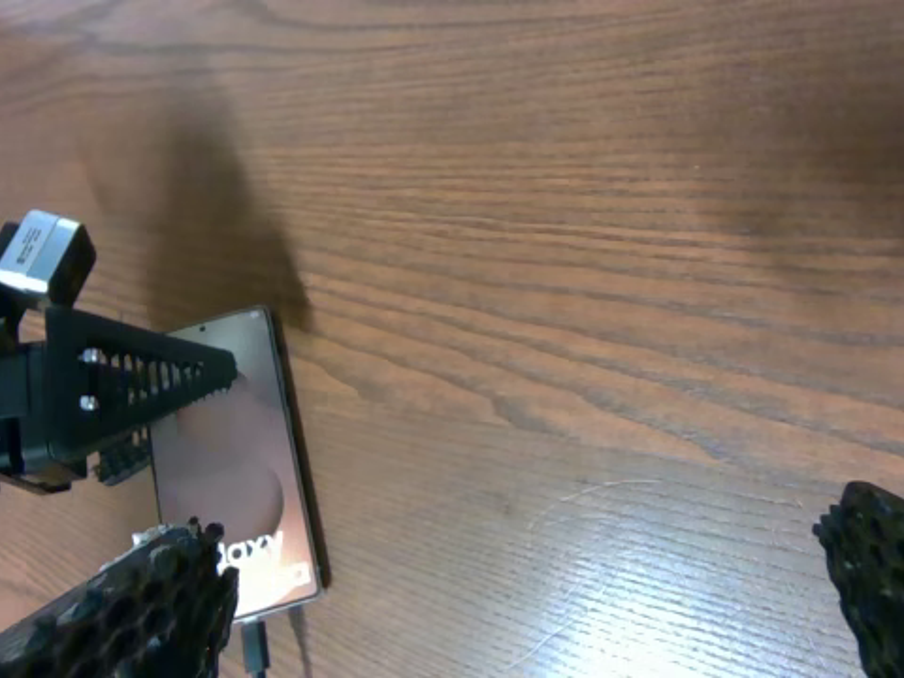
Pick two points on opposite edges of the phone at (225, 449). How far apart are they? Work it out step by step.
Real span ≈ 16.7 cm
Edge pixels: (206, 320), (251, 618)
Span in the image = √((251 − 206)² + (618 − 320)²) = 301 px
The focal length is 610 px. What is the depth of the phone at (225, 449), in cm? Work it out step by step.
Depth = focal length × real span ÷ span in the image = 610 × 16.7 ÷ 301 = 33.8 cm
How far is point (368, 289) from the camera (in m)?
0.323
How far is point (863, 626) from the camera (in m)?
0.086
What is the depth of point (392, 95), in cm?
32.9
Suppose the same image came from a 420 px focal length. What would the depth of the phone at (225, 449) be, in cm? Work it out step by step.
Depth = focal length × real span ÷ span in the image = 420 × 16.7 ÷ 301 = 23.3 cm
